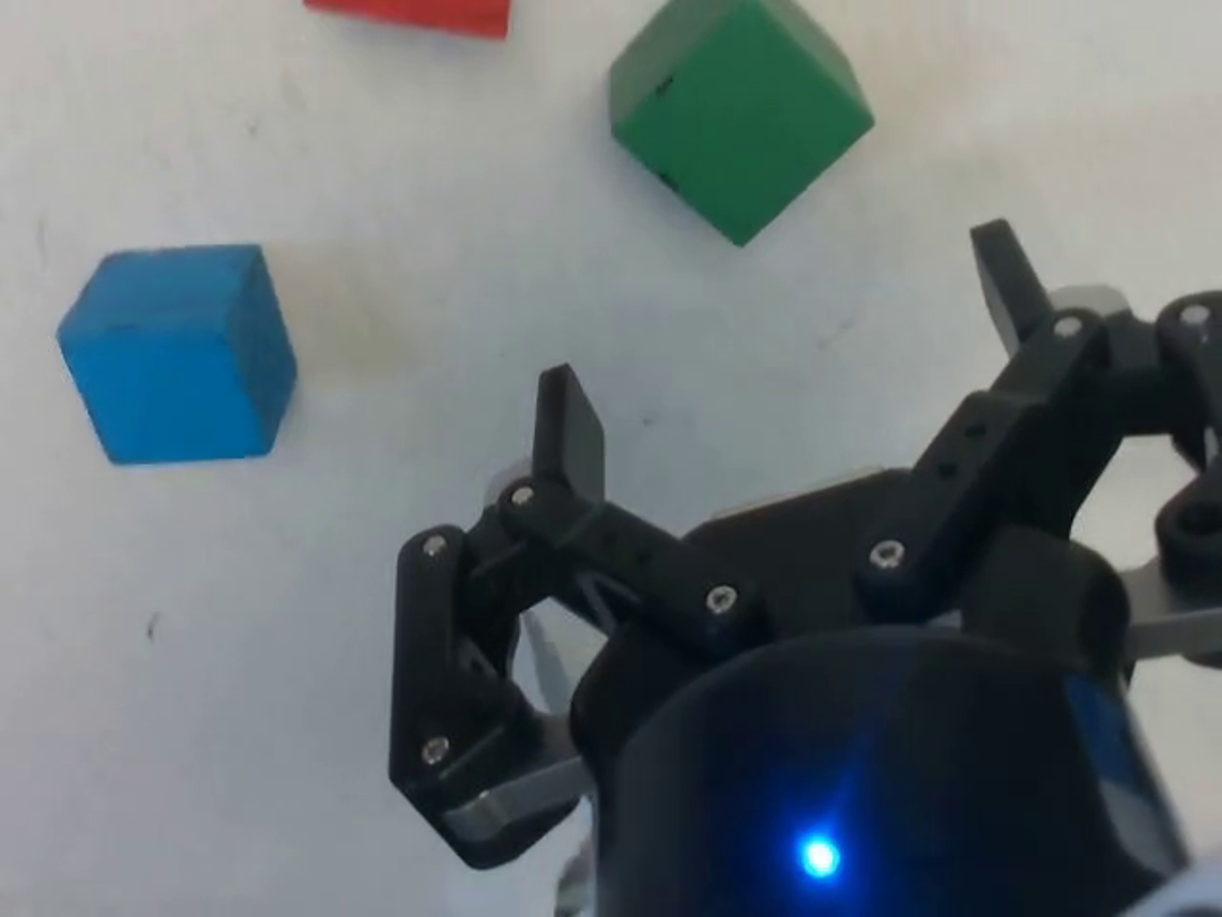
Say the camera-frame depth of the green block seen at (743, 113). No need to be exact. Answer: 30 cm
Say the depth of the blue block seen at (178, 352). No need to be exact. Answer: 34 cm
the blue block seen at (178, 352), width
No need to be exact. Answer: 7 cm
